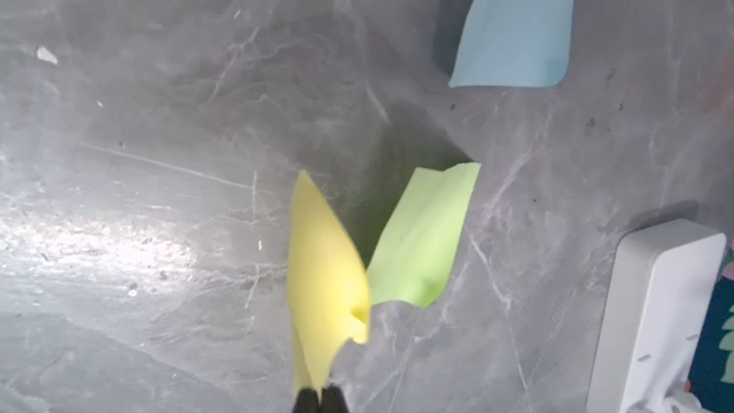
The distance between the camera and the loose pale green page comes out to 20.0 cm.
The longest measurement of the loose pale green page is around 6.4 cm.
